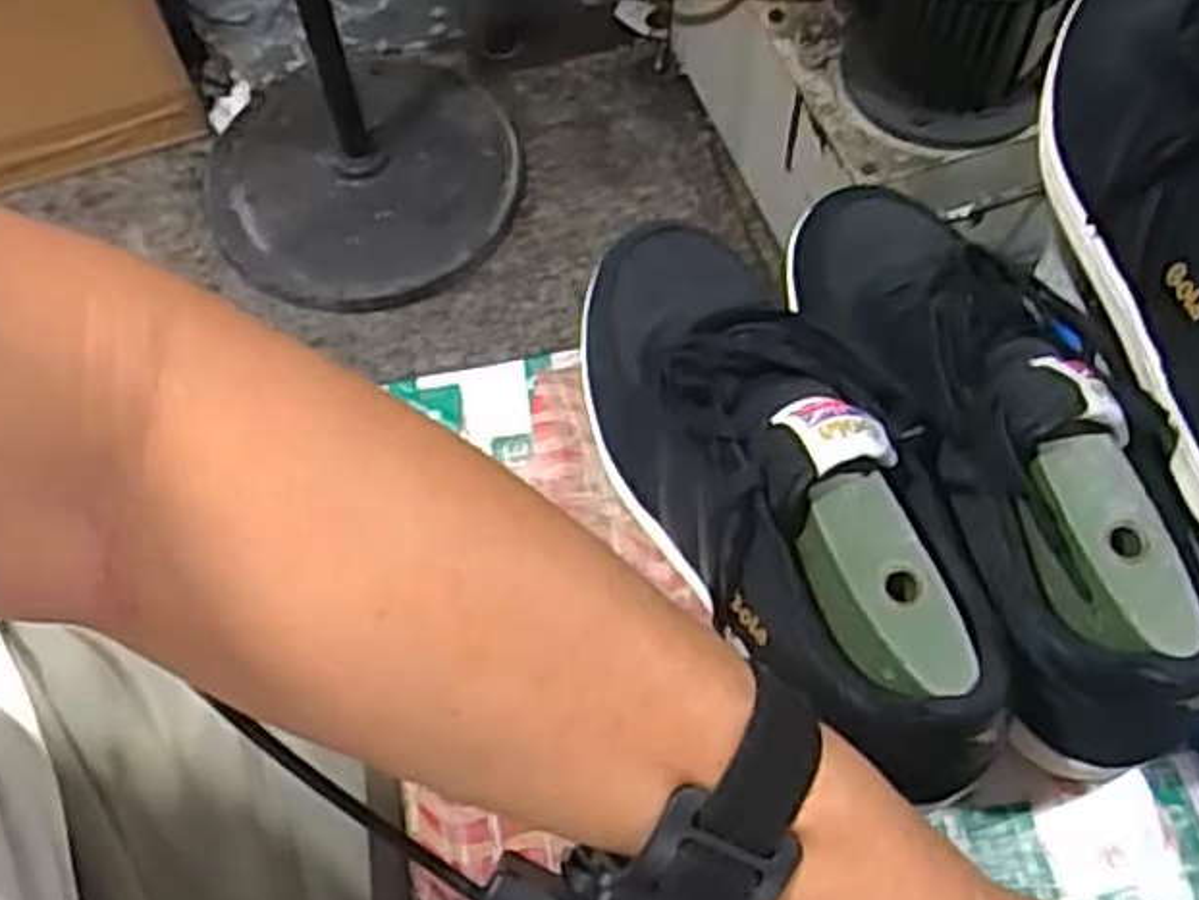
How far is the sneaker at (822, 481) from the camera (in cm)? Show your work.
Edges: (607, 251), (994, 761)
Actual size across the view ≈ 25.0 cm
Apparent size = √((994 − 607)² + (761 − 251)²) = 640 px
Focal length ≈ 1170 px
Distance from the camera = focal length × actual size / apparent size = 1170 × 25.0 / 640 = 45.7 cm
